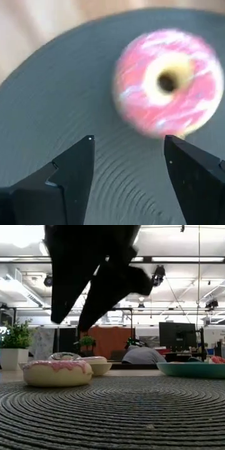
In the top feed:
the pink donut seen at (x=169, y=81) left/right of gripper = right
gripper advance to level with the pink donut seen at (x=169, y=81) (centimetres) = 6
